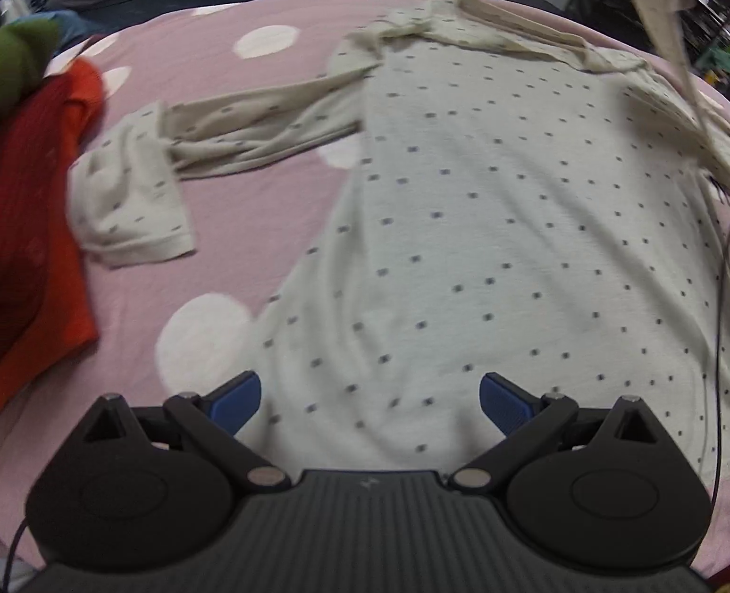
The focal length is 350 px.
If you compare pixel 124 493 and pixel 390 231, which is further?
pixel 390 231

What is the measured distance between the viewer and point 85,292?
200 millimetres

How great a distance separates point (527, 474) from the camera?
57 millimetres

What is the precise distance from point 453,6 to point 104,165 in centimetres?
38.3

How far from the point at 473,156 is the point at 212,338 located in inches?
8.74

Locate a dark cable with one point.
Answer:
[721,289]

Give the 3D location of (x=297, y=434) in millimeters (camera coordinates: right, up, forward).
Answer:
(-38, -77, 182)

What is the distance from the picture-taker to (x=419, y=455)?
181 millimetres

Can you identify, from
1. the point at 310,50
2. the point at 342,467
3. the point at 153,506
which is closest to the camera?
the point at 153,506

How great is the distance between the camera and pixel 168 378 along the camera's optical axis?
0.189 metres

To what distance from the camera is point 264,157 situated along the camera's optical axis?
229 mm

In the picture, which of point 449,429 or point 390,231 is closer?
point 449,429

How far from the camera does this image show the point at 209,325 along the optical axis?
0.201 m

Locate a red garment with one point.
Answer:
(39,223)

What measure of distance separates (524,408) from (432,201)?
16.3cm

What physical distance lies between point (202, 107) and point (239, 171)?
0.059 m

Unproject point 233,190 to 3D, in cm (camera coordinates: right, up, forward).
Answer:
(-9.4, 7.5, 22.8)

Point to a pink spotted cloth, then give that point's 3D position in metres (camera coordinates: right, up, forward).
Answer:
(233,242), at (-0.087, 0.035, 0.217)

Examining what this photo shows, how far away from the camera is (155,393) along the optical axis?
0.185m

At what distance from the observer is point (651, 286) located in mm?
210
